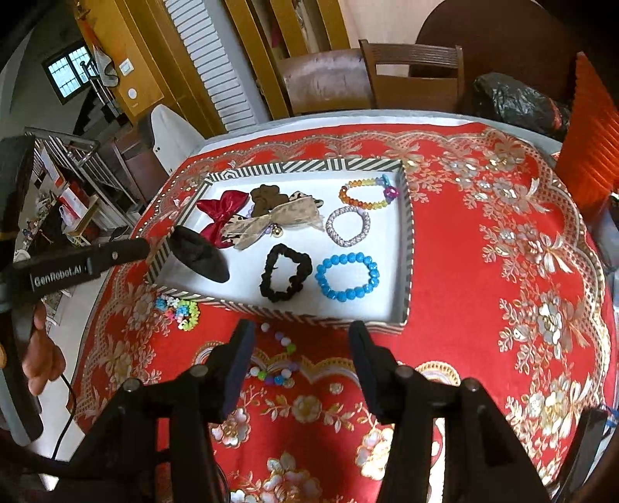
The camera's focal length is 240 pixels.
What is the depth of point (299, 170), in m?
0.343
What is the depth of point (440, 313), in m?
0.199
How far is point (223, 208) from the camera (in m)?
0.339
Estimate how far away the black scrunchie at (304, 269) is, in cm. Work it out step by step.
Real span ≈ 6.6 cm
Edges: (273, 302), (295, 250)
Apparent span = √((295 - 273)² + (302 - 250)²) = 56 px
Distance from the camera = focal length × real span / apparent span = 240 × 6.6 / 56 = 28.3 cm
